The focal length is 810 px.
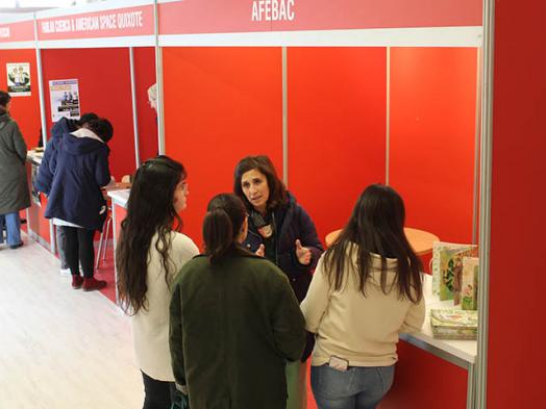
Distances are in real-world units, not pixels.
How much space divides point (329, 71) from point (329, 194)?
77 centimetres

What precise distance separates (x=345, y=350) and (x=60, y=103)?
5361 mm

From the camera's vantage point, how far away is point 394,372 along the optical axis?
9.91 ft

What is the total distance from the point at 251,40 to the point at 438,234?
1999 millimetres

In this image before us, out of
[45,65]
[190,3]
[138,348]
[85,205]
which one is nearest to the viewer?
[138,348]

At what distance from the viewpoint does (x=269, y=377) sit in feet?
8.66

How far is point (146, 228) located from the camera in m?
2.83

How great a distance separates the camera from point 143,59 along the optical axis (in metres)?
7.43

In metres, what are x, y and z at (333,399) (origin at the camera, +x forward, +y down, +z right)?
(2.81, 0.68, 0.21)

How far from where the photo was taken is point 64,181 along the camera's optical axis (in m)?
5.92

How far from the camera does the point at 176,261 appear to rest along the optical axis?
2832 mm

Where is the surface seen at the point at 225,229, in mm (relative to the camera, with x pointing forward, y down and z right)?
(2522, 78, -148)

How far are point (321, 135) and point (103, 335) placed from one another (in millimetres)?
1958

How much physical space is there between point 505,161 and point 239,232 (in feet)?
2.81

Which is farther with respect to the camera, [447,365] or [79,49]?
[79,49]

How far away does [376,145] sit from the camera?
523 cm

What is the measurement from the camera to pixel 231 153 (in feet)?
16.0

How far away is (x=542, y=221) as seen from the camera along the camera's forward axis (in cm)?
259

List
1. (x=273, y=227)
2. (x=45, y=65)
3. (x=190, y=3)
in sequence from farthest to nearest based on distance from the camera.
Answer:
(x=45, y=65) > (x=190, y=3) > (x=273, y=227)

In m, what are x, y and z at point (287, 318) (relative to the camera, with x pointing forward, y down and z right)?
(2.56, 0.36, 0.04)

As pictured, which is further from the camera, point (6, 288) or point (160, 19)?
point (6, 288)

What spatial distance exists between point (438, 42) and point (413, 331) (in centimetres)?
98

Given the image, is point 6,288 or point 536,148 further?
point 6,288
